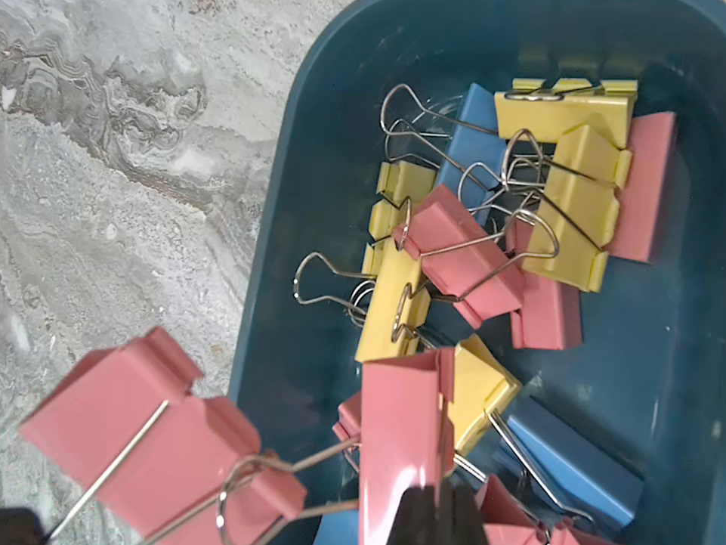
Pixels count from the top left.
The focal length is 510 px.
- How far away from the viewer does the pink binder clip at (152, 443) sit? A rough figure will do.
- 108 mm.
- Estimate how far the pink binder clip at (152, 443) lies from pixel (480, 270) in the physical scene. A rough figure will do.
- 119 mm.
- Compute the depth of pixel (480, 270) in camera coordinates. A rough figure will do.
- 186 mm.
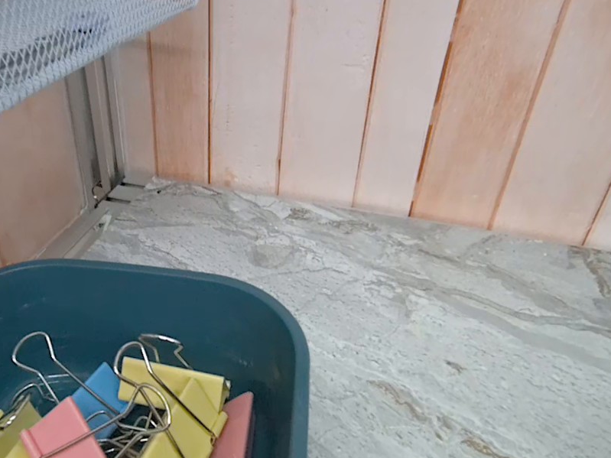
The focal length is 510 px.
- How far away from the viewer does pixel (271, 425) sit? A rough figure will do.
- 228 mm.
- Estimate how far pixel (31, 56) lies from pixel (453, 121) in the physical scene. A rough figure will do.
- 317 mm.
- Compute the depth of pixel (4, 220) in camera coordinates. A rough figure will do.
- 329 mm.
